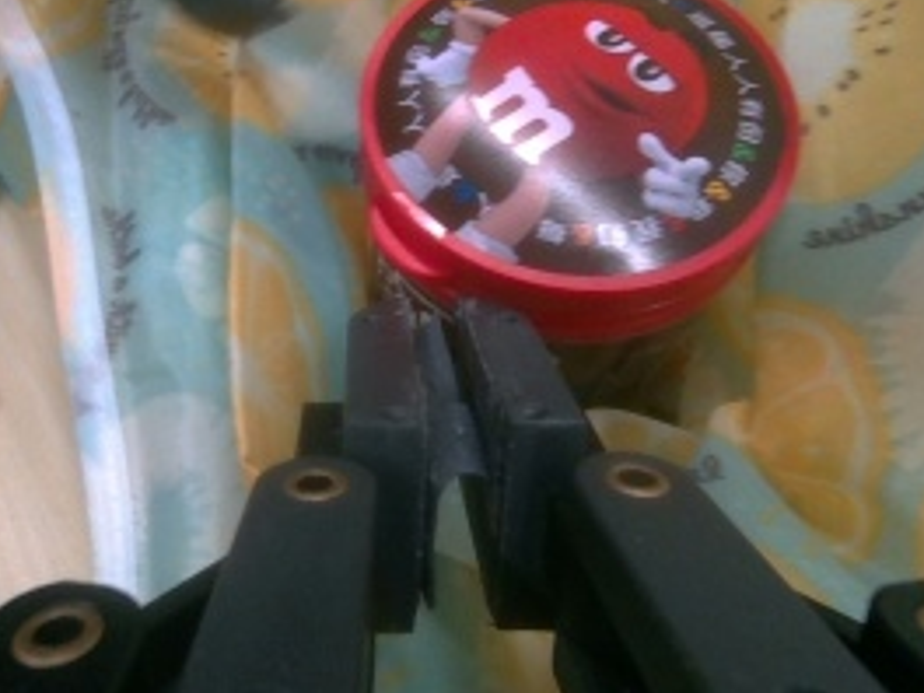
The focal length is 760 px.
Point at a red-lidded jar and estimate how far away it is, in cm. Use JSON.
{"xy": [582, 110], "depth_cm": 10.8}
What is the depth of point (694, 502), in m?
0.064
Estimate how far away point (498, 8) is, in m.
0.119
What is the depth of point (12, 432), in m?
0.169
